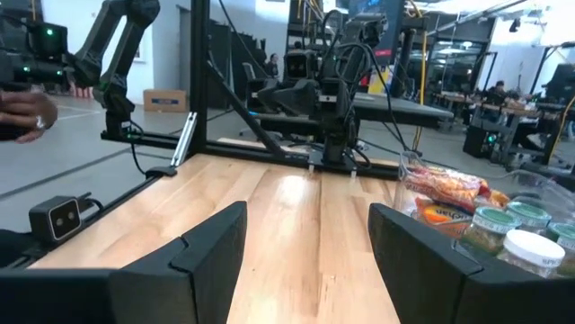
Query: Which way is the jar located at (532, 252) from the hand, and how far along each of the hand's axes?
(a) right: 8.1 in / up: 4.1 in / forward: 4.4 in
(b) right: 8.1 in / down: 4.1 in / forward: 4.4 in
(c) left: 8.1 in / up: 4.1 in / forward: 4.4 in
(d) left: 8.1 in / down: 4.1 in / forward: 4.4 in
Result: (b) right: 8.1 in / down: 4.1 in / forward: 4.4 in
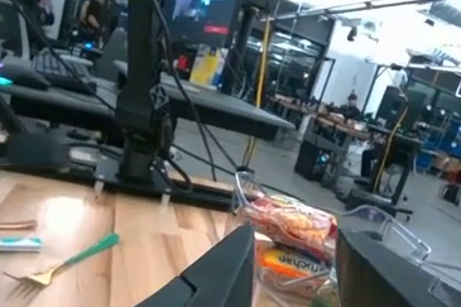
Query: Which way is the green handle located at (107, 241) from the hand, and how far along each of the hand's axes?
(a) left: 7.3 in / up: 7.2 in / forward: 12.2 in
(b) right: 7.3 in / down: 7.2 in / forward: 12.2 in
(c) right: 7.3 in / up: 7.2 in / forward: 12.2 in
(d) left: 7.3 in / down: 7.2 in / forward: 12.2 in
Result: (d) left: 7.3 in / down: 7.2 in / forward: 12.2 in
